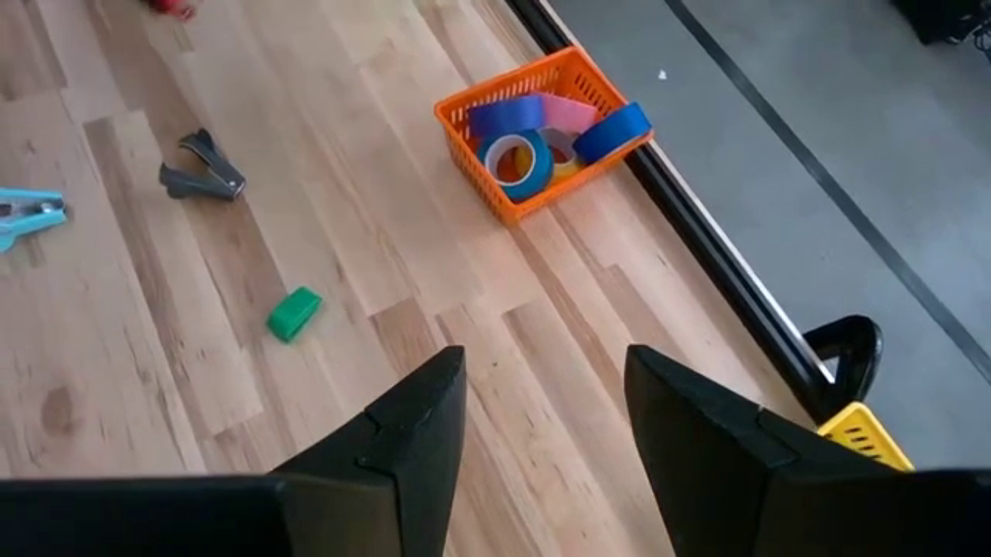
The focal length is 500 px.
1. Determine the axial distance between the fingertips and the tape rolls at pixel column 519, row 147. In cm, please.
31.4 cm.
